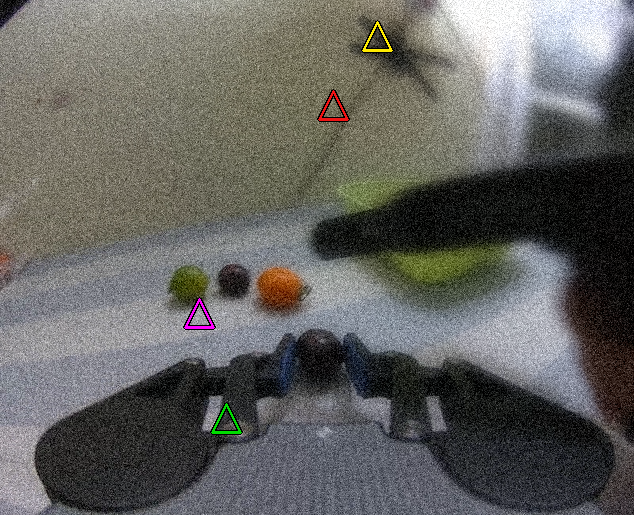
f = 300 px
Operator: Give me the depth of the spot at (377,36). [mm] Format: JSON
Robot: {"estimate_mm": 344}
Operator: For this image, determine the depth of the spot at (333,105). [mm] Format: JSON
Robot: {"estimate_mm": 387}
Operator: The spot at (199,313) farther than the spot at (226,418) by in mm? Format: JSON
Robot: {"estimate_mm": 145}
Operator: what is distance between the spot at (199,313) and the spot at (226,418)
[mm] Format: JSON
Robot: {"estimate_mm": 162}
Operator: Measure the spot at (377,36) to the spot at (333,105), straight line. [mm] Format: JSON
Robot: {"estimate_mm": 144}
